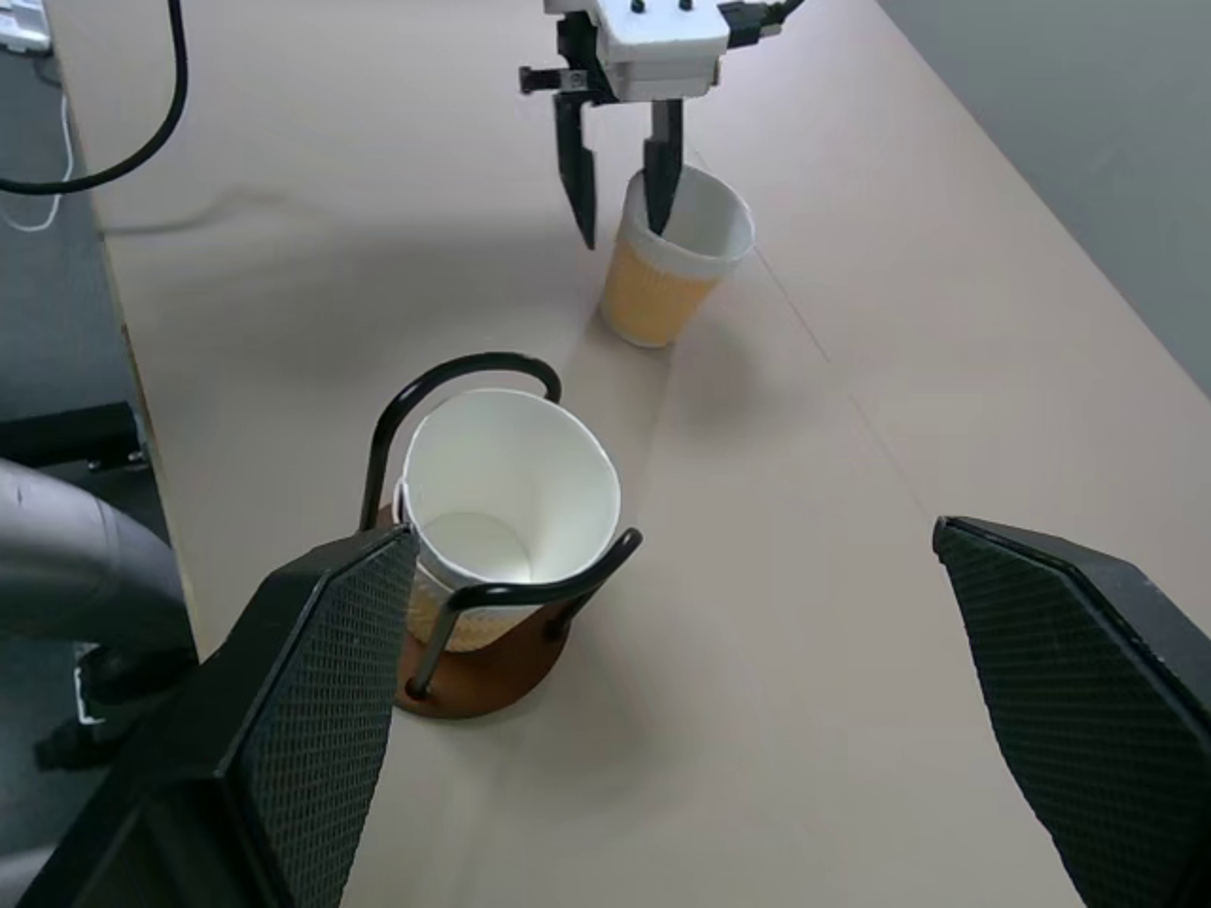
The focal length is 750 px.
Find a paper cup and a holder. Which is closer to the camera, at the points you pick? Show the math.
Paper cup: pixel (663, 275), depth ≈ 40.1 cm
Holder: pixel (447, 685), depth ≈ 31.7 cm
Compare the depths: 31.7 < 40.1
Closer: holder
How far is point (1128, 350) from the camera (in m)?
0.67
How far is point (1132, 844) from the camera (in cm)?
6.6
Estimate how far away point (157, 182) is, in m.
0.40
